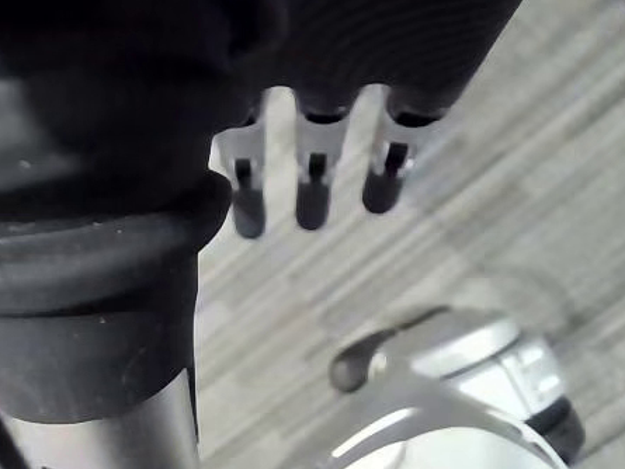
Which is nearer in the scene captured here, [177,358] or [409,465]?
[177,358]

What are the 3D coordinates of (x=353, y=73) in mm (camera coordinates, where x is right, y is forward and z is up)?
(8, 86, 31)

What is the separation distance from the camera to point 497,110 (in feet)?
1.92

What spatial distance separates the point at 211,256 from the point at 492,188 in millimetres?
412

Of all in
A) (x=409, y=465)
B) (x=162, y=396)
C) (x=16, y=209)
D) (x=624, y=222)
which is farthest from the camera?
(x=624, y=222)

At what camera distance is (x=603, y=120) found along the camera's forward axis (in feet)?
1.82

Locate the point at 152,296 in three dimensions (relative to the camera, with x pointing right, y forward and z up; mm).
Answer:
(-24, 62, -9)

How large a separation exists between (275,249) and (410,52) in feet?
1.83

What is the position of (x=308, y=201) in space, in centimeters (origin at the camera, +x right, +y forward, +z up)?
(-0.2, 20.8, 1.6)

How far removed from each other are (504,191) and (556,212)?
66 millimetres

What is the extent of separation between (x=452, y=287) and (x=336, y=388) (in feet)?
0.69

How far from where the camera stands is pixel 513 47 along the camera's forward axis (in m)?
0.59

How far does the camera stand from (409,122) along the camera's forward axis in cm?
13.4

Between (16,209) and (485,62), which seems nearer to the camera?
(16,209)

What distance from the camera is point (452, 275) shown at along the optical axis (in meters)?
0.57

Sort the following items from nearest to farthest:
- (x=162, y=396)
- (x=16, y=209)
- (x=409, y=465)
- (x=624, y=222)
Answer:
(x=16, y=209) < (x=162, y=396) < (x=409, y=465) < (x=624, y=222)

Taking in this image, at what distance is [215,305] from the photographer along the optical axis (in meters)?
0.64

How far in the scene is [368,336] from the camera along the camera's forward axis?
1.902 feet

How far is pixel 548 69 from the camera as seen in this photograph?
0.58 metres

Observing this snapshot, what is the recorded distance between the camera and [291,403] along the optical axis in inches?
23.19

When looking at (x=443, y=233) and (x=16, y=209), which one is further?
(x=443, y=233)

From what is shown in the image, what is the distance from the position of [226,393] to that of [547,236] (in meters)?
0.49

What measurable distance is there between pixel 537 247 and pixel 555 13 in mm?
307
